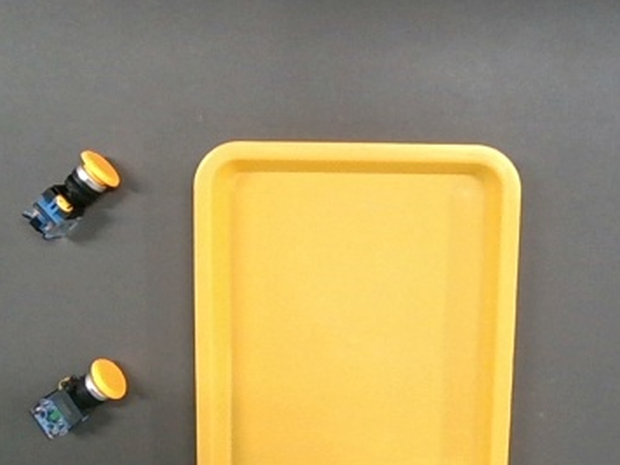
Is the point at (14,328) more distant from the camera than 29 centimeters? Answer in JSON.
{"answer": true}
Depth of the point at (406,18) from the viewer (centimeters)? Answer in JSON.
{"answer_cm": 57.0}
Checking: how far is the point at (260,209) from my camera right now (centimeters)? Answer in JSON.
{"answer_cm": 58.3}
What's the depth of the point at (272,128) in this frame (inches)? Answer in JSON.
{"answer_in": 23.0}
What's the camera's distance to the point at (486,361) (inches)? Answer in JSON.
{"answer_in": 22.6}
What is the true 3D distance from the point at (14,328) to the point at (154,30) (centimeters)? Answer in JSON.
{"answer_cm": 29.4}
